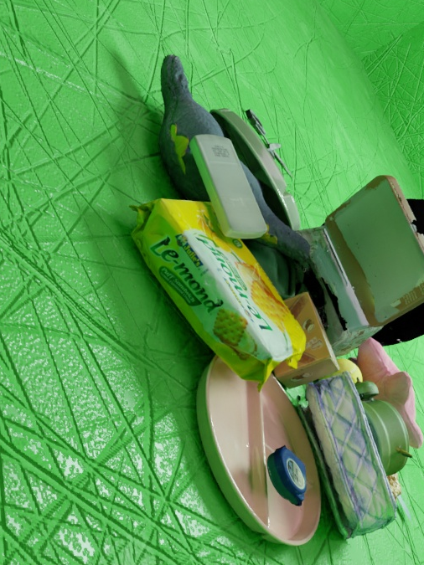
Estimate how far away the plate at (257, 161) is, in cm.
115.5
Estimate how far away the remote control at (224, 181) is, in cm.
94.3
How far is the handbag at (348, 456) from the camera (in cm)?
97.2
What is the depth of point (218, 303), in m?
0.853
